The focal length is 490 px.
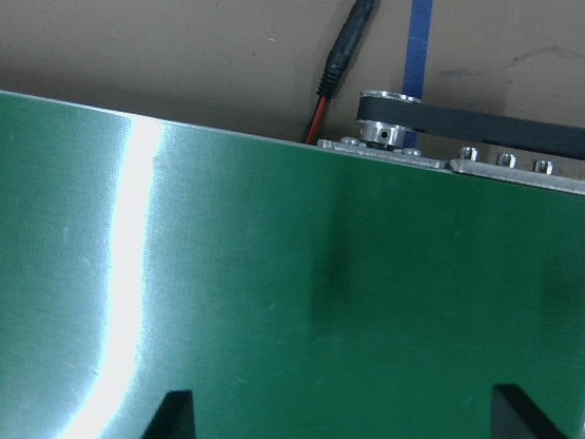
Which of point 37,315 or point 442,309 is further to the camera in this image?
point 37,315

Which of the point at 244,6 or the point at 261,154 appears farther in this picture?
the point at 244,6

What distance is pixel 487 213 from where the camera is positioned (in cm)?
18.1

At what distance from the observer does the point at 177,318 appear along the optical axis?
20.3 cm

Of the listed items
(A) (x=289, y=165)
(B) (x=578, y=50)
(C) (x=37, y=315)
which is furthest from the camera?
(B) (x=578, y=50)

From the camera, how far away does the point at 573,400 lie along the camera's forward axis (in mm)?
187

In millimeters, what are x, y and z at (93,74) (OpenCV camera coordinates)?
(-107, -78, 263)

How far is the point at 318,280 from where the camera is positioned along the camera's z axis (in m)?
0.193

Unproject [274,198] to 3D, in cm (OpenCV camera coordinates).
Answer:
(-0.7, -0.8, 19.1)

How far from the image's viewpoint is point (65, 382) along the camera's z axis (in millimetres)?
212

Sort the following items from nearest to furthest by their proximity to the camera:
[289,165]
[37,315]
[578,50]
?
[289,165]
[37,315]
[578,50]

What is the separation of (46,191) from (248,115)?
4.06 inches

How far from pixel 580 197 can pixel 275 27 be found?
0.162m

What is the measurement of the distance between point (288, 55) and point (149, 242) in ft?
0.391

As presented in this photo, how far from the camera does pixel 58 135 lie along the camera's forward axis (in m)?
0.199

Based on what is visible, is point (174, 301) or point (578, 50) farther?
point (578, 50)

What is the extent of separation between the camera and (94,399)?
211 millimetres

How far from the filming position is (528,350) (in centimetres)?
18.7

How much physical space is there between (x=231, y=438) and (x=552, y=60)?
0.230 meters

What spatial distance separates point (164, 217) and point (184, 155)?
27 millimetres

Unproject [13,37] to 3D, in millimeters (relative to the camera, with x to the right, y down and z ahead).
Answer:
(-151, -99, 266)

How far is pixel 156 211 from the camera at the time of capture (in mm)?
198

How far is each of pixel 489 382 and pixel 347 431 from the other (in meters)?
0.060
